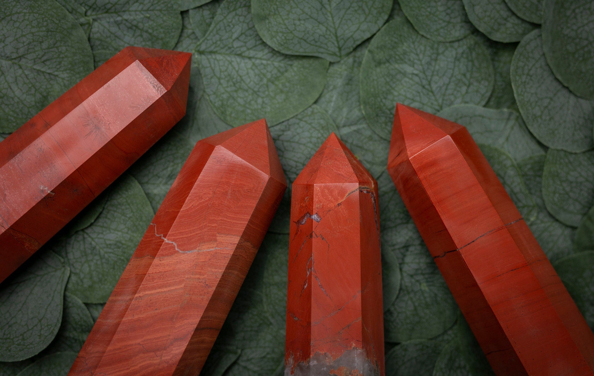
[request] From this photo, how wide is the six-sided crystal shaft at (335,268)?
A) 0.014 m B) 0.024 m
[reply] B) 0.024 m
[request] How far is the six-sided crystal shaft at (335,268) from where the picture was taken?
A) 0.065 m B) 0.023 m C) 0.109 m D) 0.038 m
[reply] C) 0.109 m
